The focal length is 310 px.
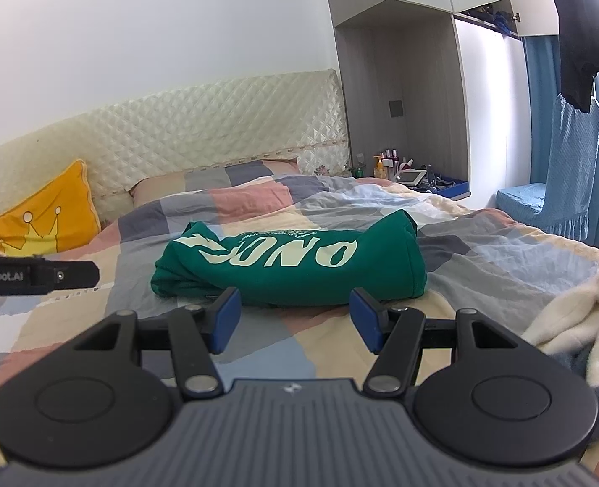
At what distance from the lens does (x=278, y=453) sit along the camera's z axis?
4.1cm

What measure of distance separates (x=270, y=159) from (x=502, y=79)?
4.242ft

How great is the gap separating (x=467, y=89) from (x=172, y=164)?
1346 mm

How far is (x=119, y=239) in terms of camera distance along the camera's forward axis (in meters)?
0.850

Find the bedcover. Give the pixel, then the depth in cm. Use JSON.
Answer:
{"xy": [310, 346], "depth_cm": 40.8}

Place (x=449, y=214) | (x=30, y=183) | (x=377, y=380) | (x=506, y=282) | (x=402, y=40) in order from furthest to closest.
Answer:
(x=402, y=40), (x=30, y=183), (x=449, y=214), (x=506, y=282), (x=377, y=380)

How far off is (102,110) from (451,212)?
1.339 metres

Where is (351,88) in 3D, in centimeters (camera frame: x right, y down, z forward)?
(26.3, -76.6, 138.1)

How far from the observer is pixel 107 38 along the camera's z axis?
93.7cm

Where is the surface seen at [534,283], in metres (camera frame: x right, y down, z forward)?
(0.385, 0.074, 0.397)

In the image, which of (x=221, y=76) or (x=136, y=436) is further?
(x=221, y=76)

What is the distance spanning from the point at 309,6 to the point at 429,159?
1008mm

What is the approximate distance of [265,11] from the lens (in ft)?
3.777

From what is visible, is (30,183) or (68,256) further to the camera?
(30,183)

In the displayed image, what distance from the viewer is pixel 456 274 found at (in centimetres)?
48.1

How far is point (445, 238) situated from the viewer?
0.578 metres

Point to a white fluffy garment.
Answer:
(574,317)

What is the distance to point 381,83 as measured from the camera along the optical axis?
4.681 ft

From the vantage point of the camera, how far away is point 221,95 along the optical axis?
1.163m
